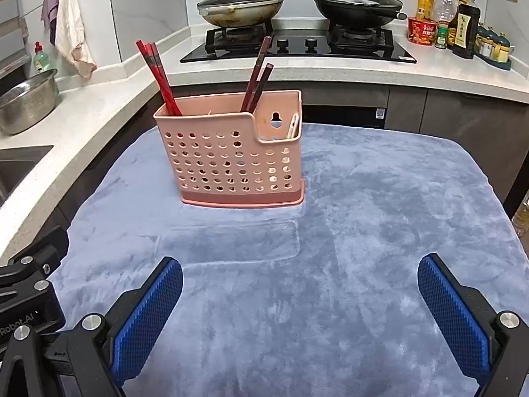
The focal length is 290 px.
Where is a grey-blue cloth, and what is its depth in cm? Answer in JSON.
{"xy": [300, 351], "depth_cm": 24.5}
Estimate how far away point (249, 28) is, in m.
0.98
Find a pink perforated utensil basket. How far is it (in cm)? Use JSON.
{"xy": [229, 158], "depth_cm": 35.7}
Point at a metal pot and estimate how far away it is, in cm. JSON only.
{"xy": [234, 9], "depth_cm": 81.7}
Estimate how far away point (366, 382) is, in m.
0.22
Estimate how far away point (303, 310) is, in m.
0.28
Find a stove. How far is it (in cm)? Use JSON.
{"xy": [339, 41], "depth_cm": 93.2}
